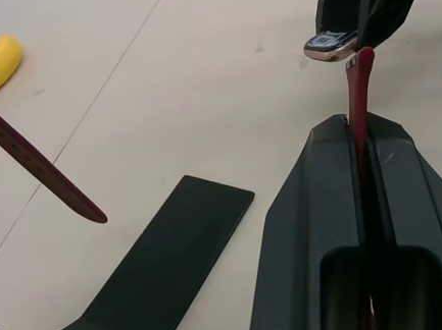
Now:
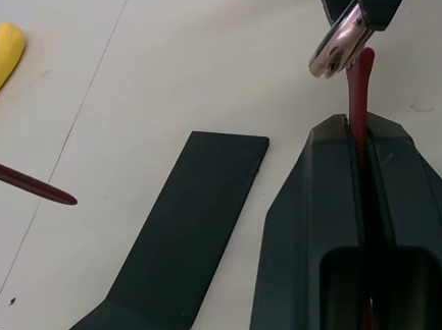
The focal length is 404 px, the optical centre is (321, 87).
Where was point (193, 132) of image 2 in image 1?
[185, 176]
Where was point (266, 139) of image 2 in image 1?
[252, 193]
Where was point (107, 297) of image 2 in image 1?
[83, 315]
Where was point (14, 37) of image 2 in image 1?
[14, 51]
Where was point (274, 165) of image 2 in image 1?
[256, 216]
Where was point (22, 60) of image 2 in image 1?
[15, 75]
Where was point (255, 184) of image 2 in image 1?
[237, 231]
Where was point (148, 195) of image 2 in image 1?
[135, 226]
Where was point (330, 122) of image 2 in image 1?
on the gripper
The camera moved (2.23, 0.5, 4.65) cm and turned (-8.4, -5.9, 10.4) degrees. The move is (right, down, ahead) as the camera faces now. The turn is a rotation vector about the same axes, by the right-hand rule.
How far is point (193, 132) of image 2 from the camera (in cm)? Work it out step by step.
In image 1: (185, 176)
Lens distortion: small
With the camera's turn undone = (185, 176) rotated by (8.4, 5.9, -10.4) degrees = (244, 132)
Disparity in x = 244 − 193 = 51 px
Pixels from centre = 244 − 321 = -77 px
Depth = (focal length × move right − pixels from centre × move ahead) ÷ disparity = (404 × 2.23 − (-77) × 4.65) ÷ 51 = (900.92 − (-358.05)) ÷ 51 = 1258.97 ÷ 51 = 24.7 cm
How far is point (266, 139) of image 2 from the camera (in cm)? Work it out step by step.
In image 1: (252, 193)
Lens distortion: small
With the camera's turn undone = (252, 193) rotated by (8.4, 5.9, -10.4) degrees = (310, 138)
Disparity in x = 310 − 266 = 44 px
Pixels from centre = 310 − 321 = -11 px
Depth = (focal length × move right − pixels from centre × move ahead) ÷ disparity = (404 × 2.23 − (-11) × 4.65) ÷ 44 = (900.92 − (-51.15)) ÷ 44 = 952.07 ÷ 44 = 21.6 cm
